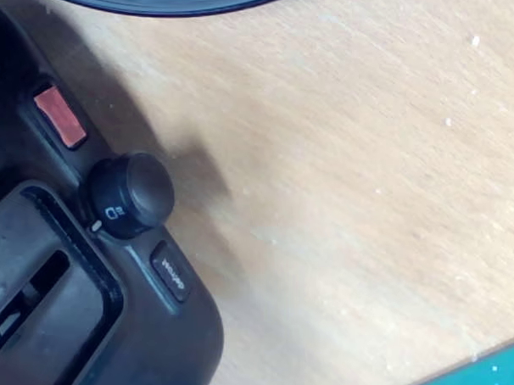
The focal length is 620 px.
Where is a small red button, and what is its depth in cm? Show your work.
Pixel: (50, 103)
Endpoints: (43, 91), (78, 143)
Size in the image = √((78 − 43)² + (143 − 91)²) = 63 px
True size ≈ 2.6 cm
Depth = focal length × true size / size in the image = 620 × 2.6 / 63 = 25.6 cm
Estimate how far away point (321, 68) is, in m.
0.272
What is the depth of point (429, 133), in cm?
26.9
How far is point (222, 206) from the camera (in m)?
0.338
